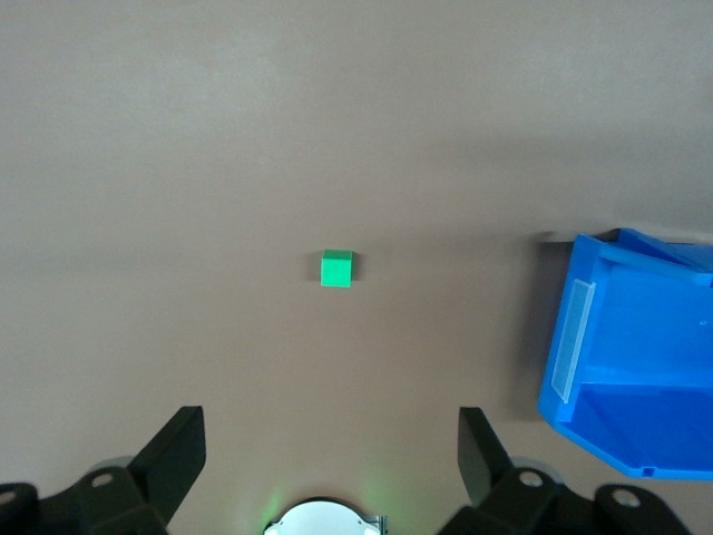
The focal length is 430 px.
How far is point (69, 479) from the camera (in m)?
0.664
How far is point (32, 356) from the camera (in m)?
0.588
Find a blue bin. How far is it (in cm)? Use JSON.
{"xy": [627, 390], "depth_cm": 57.9}
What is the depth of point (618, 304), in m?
0.544
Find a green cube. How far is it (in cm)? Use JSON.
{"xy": [335, 261], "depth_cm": 50.0}
